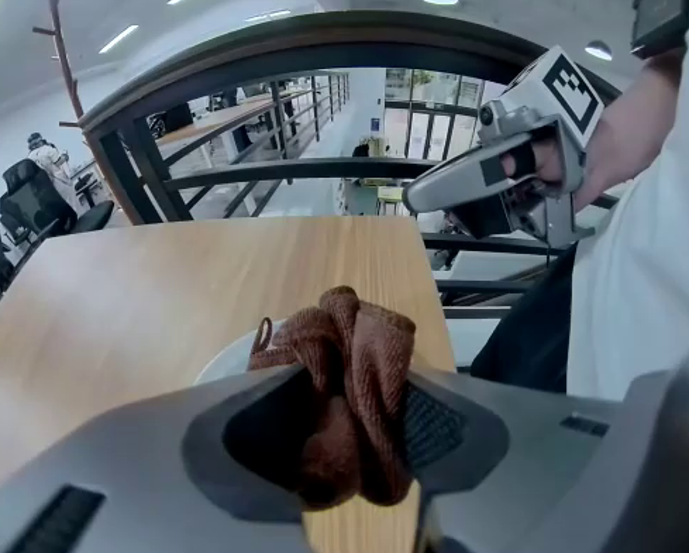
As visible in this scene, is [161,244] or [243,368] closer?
[243,368]

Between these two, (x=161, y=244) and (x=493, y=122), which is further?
(x=161, y=244)

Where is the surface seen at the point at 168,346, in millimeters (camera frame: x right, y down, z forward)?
(-192, 81, 191)

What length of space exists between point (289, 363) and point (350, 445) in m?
0.050

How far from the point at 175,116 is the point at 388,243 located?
198.5 cm

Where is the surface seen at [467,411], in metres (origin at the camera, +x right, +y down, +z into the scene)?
(0.041, 0.046, 0.061)

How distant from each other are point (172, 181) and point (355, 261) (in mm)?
489

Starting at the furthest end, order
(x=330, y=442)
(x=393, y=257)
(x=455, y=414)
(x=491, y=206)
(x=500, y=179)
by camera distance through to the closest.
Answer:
1. (x=393, y=257)
2. (x=491, y=206)
3. (x=500, y=179)
4. (x=330, y=442)
5. (x=455, y=414)

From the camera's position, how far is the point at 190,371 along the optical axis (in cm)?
17.5

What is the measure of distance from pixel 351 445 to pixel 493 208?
0.633 feet

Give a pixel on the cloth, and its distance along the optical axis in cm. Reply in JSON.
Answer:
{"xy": [350, 383], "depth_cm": 10.2}

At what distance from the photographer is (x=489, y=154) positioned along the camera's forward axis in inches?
4.45

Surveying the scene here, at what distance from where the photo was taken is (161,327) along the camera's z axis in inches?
8.04

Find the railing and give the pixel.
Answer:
(355,23)

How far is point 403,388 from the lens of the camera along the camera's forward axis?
94 millimetres

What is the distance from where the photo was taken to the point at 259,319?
0.215 m

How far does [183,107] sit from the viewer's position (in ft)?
3.688

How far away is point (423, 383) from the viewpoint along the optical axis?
87 mm

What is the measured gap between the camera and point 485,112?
12.1 cm
